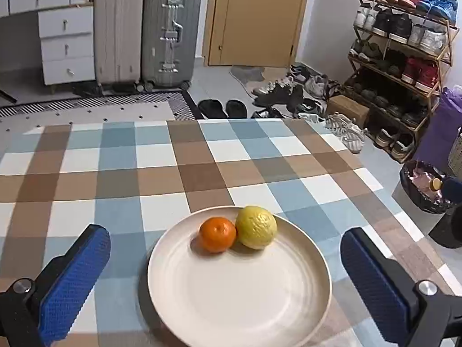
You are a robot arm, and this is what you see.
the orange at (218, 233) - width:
42 mm
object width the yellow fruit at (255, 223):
47 mm
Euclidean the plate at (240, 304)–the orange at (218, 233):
84 mm
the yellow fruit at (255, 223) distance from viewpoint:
305 mm
